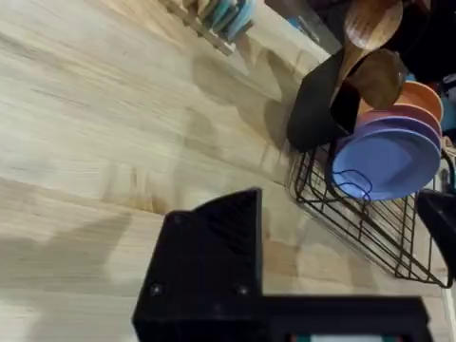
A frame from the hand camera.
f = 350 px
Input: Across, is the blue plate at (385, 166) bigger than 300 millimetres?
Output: no
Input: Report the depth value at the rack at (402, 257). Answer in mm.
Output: approx. 748 millimetres
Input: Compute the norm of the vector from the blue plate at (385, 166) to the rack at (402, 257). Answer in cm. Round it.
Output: approx. 24 centimetres
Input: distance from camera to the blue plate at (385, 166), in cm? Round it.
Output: approx. 62 centimetres
